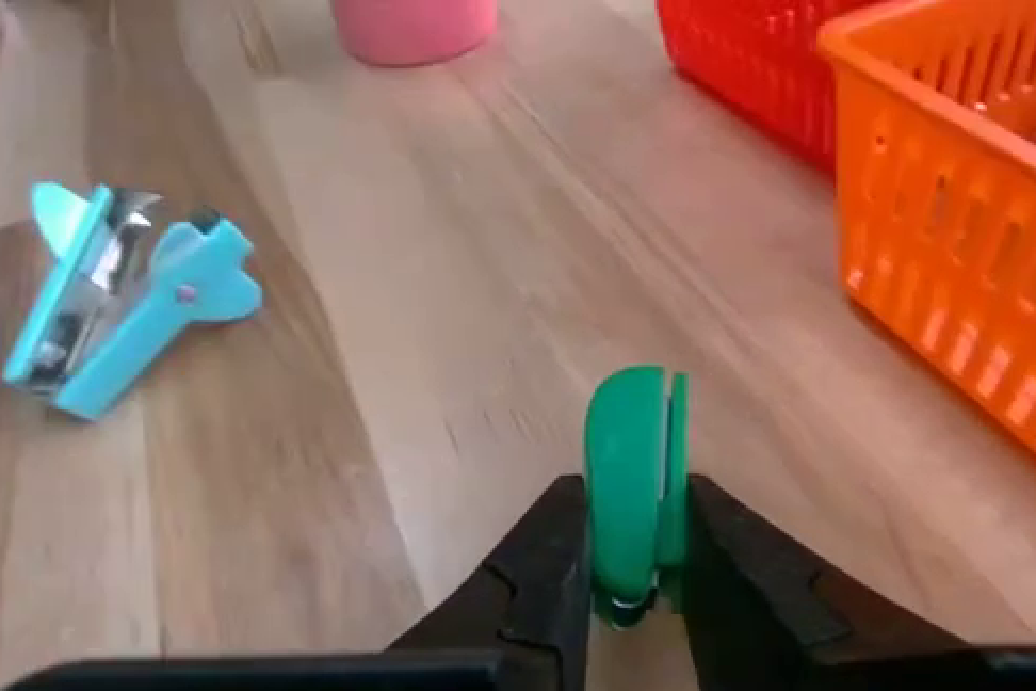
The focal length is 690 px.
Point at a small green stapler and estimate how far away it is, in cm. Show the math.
Position in the image: (623, 495)
Endpoints: (636, 365), (636, 621)
Apparent size = 621 - 365 = 256 px
Physical size ≈ 3.9 cm
Depth = focal length * physical size / apparent size = 690 * 3.9 / 256 = 10.5 cm
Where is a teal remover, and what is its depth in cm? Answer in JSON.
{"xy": [116, 297], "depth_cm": 15.6}
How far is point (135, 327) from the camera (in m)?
0.15
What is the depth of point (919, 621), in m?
0.06
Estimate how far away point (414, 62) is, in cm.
24.7
